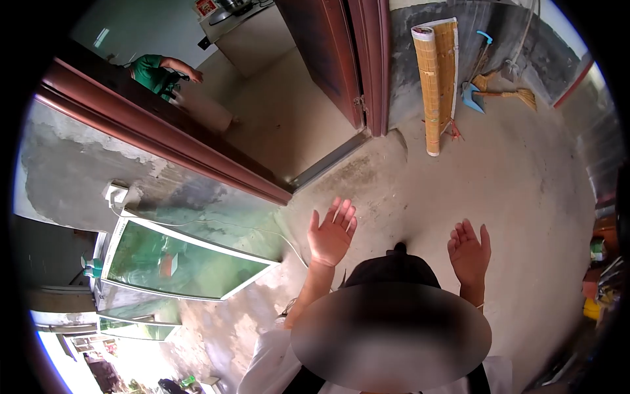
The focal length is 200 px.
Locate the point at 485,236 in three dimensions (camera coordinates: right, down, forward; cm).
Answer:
(33.1, 5.6, 31.1)

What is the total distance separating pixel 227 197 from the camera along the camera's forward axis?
99.9 centimetres

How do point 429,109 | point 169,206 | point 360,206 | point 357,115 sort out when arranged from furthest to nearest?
point 360,206, point 357,115, point 429,109, point 169,206

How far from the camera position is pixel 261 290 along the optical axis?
1564 mm

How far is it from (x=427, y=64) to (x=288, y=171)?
122.5cm

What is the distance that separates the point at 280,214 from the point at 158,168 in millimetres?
1043

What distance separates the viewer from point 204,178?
2.498 ft

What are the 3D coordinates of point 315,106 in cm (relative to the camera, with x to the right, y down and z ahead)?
(-6.5, -85.0, 152.9)

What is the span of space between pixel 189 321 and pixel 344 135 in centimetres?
260.3

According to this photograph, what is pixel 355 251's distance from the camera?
4.784 feet

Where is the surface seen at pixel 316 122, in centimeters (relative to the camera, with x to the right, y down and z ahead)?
(-5.9, -70.7, 155.0)

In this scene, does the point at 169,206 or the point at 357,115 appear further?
the point at 357,115

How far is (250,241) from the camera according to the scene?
1.63 m

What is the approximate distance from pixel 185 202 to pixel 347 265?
3.955ft

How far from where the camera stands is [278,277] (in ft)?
5.00

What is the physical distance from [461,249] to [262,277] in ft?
4.99

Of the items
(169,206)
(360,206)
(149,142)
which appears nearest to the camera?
(149,142)

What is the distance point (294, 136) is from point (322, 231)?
1357mm

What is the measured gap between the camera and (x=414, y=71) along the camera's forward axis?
0.86 metres

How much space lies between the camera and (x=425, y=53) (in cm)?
60.6

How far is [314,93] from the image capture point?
60.20 inches
